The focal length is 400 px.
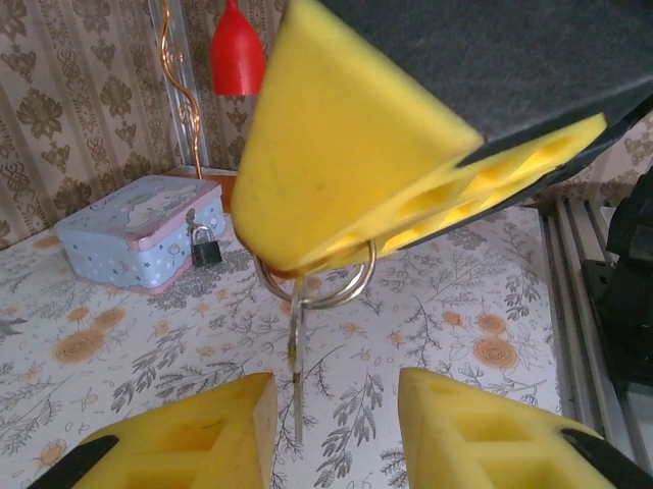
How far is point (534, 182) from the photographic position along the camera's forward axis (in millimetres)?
86

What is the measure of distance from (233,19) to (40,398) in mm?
500

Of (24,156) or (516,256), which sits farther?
(24,156)

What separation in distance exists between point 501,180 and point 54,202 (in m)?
0.731

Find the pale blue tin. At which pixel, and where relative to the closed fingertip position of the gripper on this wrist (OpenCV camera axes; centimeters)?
[137,229], offset (-21.6, -5.1, 34.5)

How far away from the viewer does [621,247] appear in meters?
0.341

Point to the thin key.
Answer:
[296,351]

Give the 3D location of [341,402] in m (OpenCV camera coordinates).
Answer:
(0.009, 0.129, 0.324)

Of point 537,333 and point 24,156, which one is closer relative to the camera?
point 537,333

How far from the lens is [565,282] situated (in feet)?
1.520

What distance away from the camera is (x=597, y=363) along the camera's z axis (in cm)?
35.2

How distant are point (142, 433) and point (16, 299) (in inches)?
20.26

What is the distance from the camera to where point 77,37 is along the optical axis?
62.0cm

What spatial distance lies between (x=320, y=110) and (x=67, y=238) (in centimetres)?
49.1

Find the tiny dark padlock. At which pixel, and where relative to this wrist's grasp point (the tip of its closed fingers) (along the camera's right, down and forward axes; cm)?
(205, 245), offset (-15.8, -3.5, 40.4)

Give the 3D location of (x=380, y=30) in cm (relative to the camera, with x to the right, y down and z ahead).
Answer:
(0.7, -2.9, 5.4)

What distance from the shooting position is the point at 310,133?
58 millimetres

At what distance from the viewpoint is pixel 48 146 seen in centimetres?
60.3

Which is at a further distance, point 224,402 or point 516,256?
point 516,256

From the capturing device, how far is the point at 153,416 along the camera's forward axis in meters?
0.071
